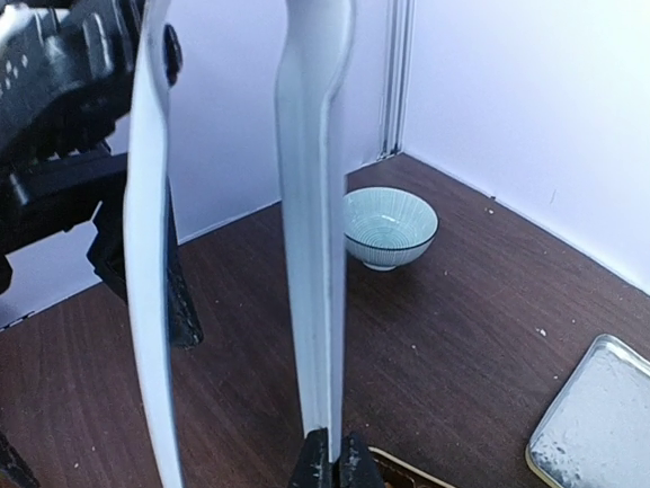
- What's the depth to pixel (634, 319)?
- 34.6cm
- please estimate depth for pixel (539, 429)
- 25.7cm
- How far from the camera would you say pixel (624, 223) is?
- 39.7cm
